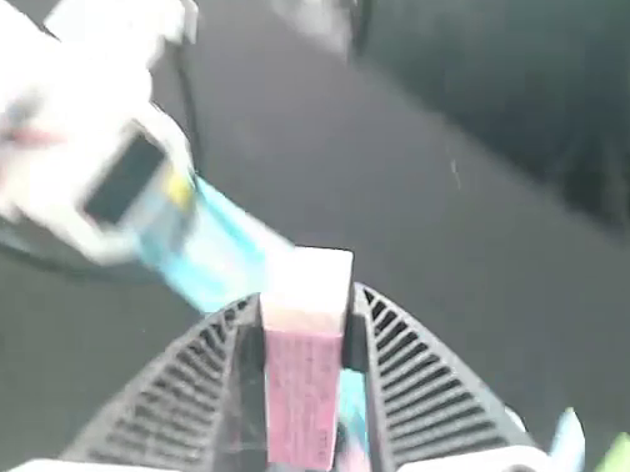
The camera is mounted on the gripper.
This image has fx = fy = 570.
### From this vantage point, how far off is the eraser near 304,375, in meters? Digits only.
0.13

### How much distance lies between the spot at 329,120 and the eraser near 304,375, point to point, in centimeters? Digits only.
41

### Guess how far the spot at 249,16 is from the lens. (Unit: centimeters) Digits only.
63

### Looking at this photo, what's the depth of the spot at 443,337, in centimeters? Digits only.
38

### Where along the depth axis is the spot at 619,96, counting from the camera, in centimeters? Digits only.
70

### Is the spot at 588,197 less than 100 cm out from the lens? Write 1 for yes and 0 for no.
1

